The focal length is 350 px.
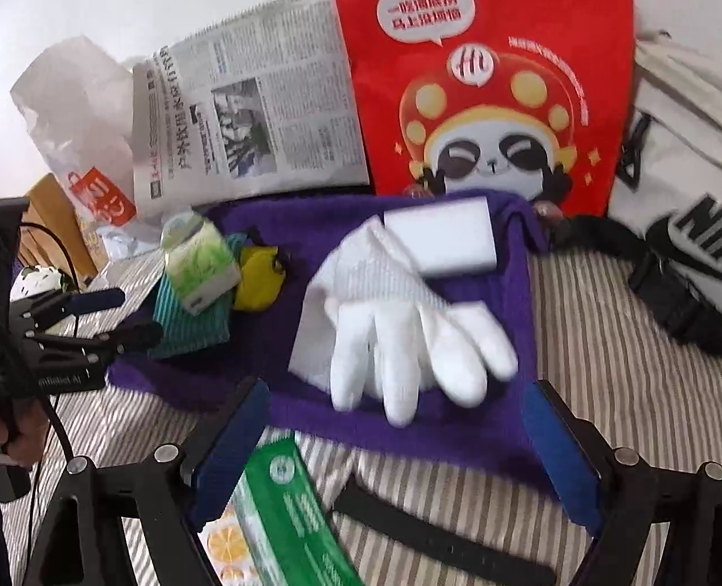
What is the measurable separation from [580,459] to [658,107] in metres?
0.271

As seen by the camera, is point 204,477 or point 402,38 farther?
point 402,38

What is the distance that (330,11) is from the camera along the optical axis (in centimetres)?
21.5

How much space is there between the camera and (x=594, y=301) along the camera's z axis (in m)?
0.232

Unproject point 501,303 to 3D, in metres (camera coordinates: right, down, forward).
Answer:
(0.097, 0.008, 0.229)

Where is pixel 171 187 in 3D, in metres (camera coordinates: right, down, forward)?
(-0.211, -0.114, 0.334)

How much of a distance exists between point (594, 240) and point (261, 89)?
0.339m

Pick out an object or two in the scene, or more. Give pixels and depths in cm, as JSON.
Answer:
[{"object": "tissue pack", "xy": [201, 258], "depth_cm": 24.9}, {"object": "glove", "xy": [406, 349], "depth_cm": 18.4}, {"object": "green sachet", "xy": [287, 525], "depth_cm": 17.1}, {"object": "black strap", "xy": [440, 536], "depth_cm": 15.4}]

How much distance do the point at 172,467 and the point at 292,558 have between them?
0.143m

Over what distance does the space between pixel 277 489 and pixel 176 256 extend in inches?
7.77

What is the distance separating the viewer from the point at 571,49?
0.573 feet

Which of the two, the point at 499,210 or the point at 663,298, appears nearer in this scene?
the point at 663,298

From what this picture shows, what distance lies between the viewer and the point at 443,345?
0.621ft

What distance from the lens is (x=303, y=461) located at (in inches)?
7.97

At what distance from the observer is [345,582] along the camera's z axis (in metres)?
0.145

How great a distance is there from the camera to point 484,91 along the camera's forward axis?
22.7 centimetres

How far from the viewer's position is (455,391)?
0.172 metres

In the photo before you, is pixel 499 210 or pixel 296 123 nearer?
pixel 499 210
